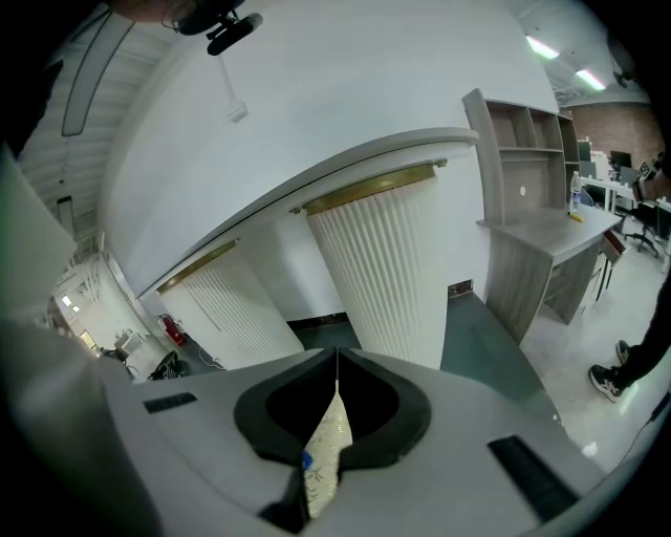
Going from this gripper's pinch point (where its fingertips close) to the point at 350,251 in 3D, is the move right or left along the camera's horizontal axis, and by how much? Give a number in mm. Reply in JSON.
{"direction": "right", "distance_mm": 29}

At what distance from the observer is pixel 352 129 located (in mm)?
519

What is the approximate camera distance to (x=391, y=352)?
1.176 ft

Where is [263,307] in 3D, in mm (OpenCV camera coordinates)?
(-325, 174, 650)

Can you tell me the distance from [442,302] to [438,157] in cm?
28.1

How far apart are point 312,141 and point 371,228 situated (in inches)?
23.81

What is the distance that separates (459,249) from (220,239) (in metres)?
0.95

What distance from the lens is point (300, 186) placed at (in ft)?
0.54

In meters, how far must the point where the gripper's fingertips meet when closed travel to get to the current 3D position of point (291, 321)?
1.05

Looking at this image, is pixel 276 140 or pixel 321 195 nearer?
pixel 321 195

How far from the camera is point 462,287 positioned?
783mm

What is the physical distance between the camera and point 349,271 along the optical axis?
0.926 feet

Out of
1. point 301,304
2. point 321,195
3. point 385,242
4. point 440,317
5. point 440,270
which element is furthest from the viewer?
point 301,304

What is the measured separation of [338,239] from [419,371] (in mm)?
218

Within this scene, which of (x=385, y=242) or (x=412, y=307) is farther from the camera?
(x=412, y=307)

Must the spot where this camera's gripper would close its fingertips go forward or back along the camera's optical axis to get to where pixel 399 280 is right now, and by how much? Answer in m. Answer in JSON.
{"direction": "forward", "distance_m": 0.143}

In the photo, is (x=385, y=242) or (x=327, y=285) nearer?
(x=385, y=242)

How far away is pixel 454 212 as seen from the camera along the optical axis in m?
0.62

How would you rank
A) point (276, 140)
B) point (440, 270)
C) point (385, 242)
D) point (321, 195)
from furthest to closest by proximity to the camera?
point (276, 140), point (440, 270), point (385, 242), point (321, 195)

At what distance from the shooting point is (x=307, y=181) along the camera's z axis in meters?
0.16

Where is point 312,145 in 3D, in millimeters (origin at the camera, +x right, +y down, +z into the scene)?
(-102, -521, 564)

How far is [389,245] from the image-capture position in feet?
0.74

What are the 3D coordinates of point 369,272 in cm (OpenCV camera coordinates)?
(5.4, 0.6, 25.9)

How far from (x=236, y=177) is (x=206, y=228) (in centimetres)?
39.4

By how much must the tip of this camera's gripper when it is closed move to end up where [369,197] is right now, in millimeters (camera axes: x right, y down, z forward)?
(50, -147, 90)

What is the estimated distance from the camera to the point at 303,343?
0.95 metres

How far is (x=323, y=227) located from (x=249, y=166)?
67.9cm
